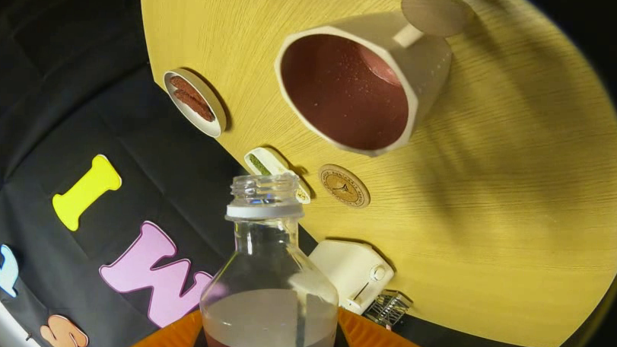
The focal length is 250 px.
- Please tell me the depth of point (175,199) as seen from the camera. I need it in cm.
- 67.9 cm.
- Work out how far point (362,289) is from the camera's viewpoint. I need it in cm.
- 40.2 cm.
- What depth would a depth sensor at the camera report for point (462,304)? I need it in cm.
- 36.9 cm.
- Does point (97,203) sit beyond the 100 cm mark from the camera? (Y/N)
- N.
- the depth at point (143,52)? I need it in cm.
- 75.3 cm.
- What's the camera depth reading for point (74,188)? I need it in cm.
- 57.3 cm.
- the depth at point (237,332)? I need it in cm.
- 7.4 cm.
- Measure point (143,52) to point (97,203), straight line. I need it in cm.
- 72.4 cm.
